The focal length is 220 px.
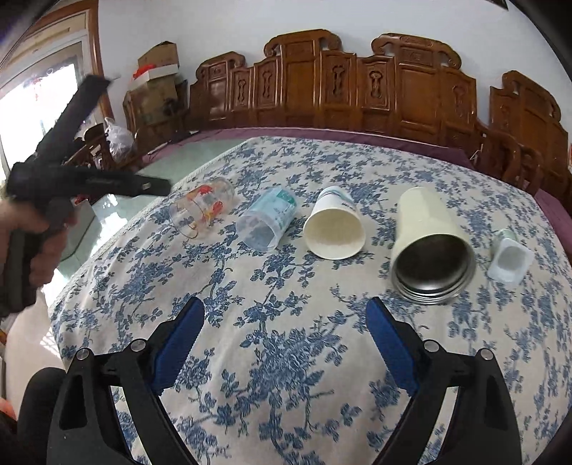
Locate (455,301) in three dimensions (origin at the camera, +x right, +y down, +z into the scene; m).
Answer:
(0.196, 0.069, 0.190)

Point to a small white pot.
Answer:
[509, 260]

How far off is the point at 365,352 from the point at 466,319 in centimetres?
12.9

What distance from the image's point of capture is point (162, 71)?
48.51 inches

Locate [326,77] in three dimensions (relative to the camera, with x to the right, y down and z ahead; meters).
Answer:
(0.248, -0.968, 1.023)

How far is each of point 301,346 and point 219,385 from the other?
8.5cm

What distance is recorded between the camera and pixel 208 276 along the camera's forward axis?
0.870 feet

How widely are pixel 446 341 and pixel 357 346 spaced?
0.322 ft

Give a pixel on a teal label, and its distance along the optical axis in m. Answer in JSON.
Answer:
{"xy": [285, 195], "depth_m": 0.291}

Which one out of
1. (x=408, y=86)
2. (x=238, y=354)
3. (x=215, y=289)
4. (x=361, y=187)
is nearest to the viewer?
(x=238, y=354)

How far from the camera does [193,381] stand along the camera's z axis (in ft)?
0.539

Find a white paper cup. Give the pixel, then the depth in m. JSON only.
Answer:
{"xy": [335, 226], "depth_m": 0.243}

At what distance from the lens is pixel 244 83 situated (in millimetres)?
1272

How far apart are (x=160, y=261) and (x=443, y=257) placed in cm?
37.6

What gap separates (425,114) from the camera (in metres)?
0.857

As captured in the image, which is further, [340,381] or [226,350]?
[226,350]

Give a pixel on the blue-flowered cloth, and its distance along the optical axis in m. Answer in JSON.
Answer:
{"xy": [286, 357], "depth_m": 0.180}

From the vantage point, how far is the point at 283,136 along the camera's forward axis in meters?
1.094

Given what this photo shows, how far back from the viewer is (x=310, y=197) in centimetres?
37.1

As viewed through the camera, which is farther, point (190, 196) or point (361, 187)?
point (361, 187)

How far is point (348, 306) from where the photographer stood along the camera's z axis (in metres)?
0.213
